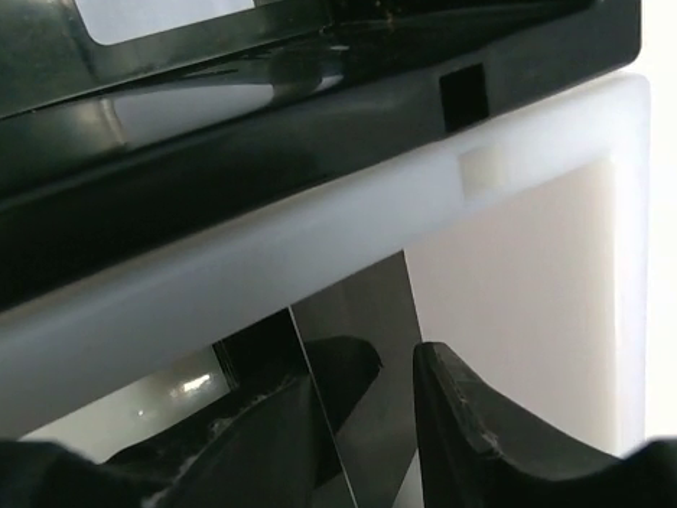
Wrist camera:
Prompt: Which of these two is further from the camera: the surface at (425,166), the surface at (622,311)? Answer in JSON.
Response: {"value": "surface at (622,311)"}

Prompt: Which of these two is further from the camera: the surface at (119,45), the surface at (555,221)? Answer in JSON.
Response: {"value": "surface at (119,45)"}

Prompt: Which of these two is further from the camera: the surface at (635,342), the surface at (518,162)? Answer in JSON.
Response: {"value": "surface at (635,342)"}

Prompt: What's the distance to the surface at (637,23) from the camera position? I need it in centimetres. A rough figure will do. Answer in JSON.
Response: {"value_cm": 8}

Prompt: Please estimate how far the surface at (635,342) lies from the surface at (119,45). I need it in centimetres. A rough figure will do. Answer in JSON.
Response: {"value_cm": 12}

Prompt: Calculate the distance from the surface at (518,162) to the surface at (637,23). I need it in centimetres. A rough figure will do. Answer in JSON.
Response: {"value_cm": 3}

